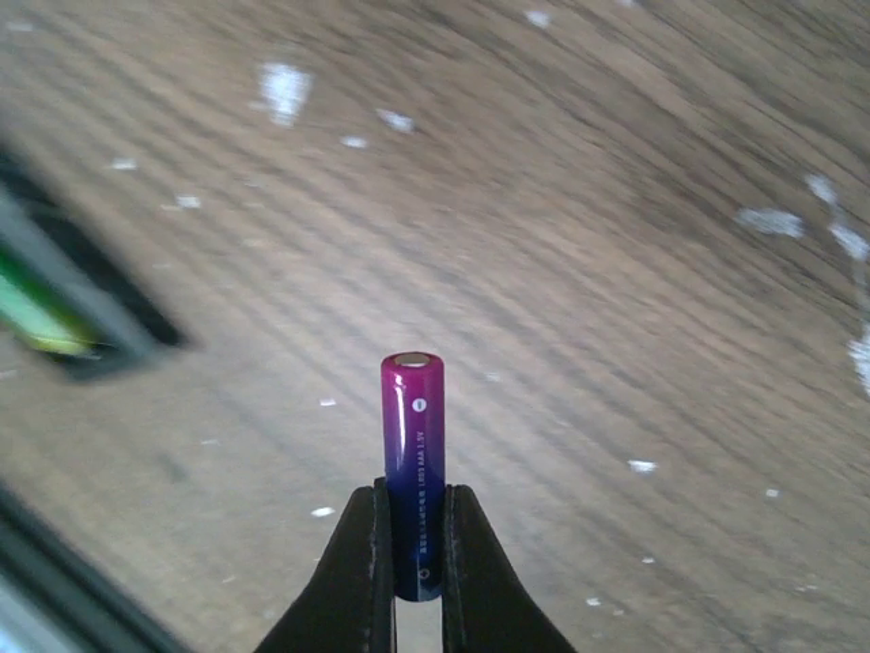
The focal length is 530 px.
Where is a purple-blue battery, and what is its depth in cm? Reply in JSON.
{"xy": [412, 374], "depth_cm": 8.0}
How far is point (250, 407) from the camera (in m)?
0.219
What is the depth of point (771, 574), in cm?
17.1
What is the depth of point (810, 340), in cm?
15.3
